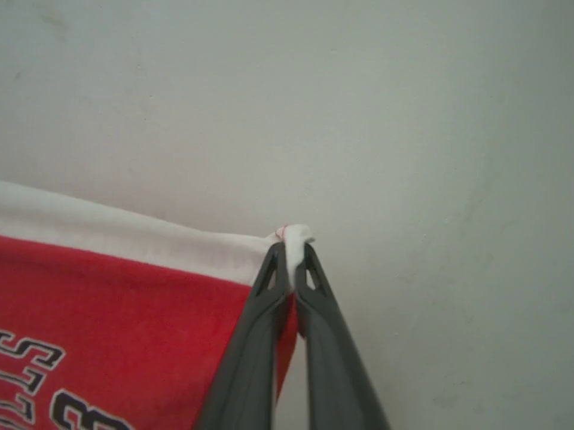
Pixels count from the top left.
Prompt: Tell me how much more distant the point at <566, 362> is than the point at <3, 145>. [centimetres] No need to be exact.
Response: 5

Prompt: So how far away from us is the point at <169, 69> in this picture? [centimetres] No need to be exact.
Response: 22

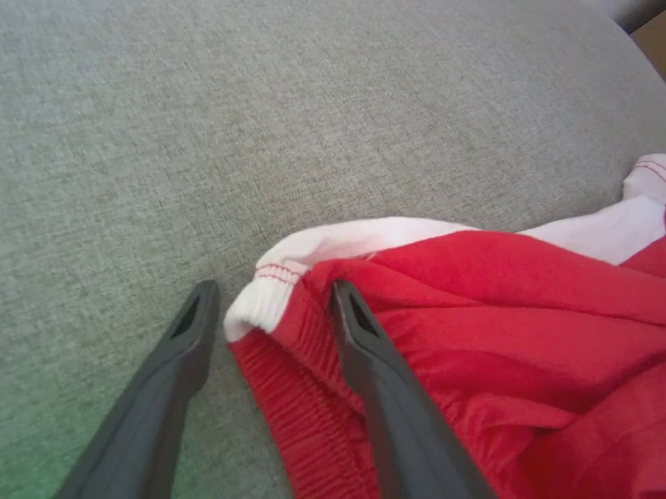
Prompt: So how far away from us is the point at <57, 339> in this picture? [centimetres] No need to be exact.
Response: 8

